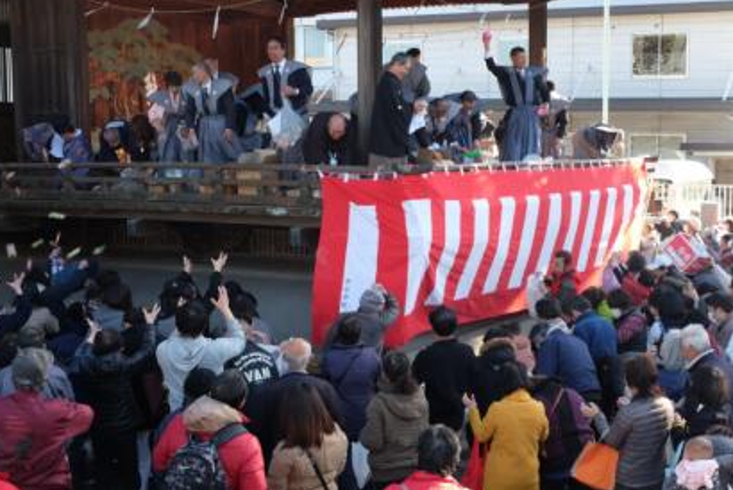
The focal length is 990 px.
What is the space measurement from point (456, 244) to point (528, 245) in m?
1.63

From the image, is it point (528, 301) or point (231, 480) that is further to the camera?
point (528, 301)

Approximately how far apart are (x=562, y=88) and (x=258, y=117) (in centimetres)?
1913

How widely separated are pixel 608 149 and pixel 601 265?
2.97 meters

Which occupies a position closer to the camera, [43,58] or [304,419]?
[304,419]

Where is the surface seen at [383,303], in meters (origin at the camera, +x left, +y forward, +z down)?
(-0.14, 7.82, 0.46)

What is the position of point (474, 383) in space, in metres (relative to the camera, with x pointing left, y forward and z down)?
(-0.69, 6.26, 0.89)

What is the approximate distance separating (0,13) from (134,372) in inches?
344

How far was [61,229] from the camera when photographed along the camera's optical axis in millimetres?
12701

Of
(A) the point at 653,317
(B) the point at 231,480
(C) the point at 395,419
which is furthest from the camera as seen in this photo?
(A) the point at 653,317

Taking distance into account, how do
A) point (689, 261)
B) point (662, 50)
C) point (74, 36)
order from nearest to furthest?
1. point (689, 261)
2. point (74, 36)
3. point (662, 50)

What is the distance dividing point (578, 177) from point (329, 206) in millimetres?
4394

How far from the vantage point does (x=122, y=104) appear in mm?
15938

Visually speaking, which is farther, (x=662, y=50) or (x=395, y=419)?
(x=662, y=50)

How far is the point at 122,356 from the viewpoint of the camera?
6306mm

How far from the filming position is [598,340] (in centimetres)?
677

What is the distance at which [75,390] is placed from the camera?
6361mm

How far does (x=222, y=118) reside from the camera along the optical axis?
1095cm

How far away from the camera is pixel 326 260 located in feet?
28.2

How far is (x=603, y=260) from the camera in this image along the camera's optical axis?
41.9ft

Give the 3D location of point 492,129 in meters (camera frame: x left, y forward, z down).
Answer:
(-2.10, 16.38, -1.91)

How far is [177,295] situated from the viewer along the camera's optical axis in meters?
7.17

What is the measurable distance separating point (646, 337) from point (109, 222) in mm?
7292
